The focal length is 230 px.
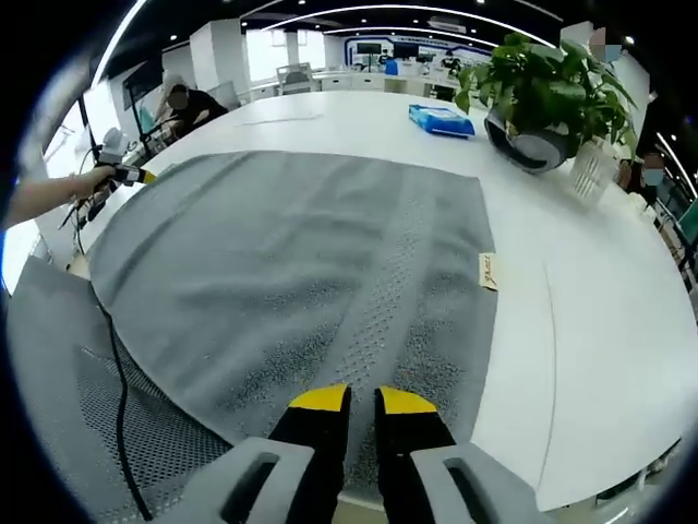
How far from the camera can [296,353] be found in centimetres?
13.2

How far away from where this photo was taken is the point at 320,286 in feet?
0.528

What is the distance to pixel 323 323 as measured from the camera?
0.144 meters

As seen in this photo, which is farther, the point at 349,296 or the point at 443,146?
the point at 443,146

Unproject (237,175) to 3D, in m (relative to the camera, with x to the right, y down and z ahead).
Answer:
(-0.182, -0.153, 0.285)

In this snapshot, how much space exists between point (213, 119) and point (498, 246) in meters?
2.446

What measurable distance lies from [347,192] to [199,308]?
0.601 ft

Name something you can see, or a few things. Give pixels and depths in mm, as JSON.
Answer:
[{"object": "grey towel", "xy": [295, 262], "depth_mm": 176}]

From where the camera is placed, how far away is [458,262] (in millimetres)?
173

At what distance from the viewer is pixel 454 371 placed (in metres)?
0.122

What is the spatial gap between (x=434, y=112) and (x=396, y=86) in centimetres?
283.6

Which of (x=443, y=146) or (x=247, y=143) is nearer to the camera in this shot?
(x=443, y=146)

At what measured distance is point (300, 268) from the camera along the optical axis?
0.565 feet

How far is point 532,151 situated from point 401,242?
354 millimetres

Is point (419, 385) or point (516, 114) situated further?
point (516, 114)

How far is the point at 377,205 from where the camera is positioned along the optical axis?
21.9cm

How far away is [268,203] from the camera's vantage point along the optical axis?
229 millimetres

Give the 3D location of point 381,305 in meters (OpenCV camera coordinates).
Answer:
(0.014, 0.018, 0.151)
